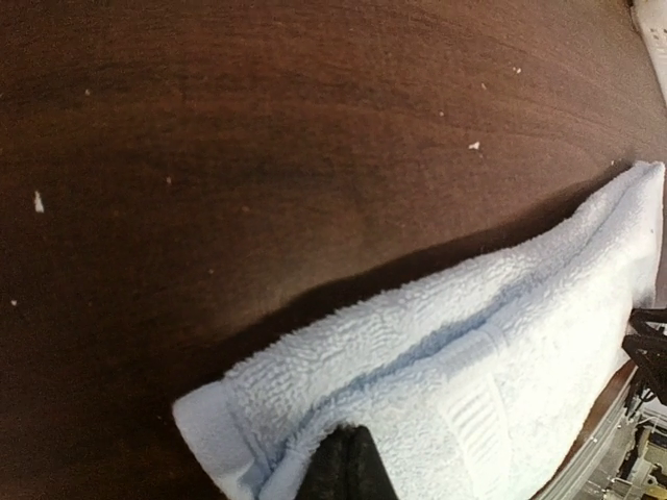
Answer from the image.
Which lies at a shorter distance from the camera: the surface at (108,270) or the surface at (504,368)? surface at (108,270)
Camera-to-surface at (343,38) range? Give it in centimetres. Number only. 7.8
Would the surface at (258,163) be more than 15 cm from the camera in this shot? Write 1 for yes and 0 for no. 0
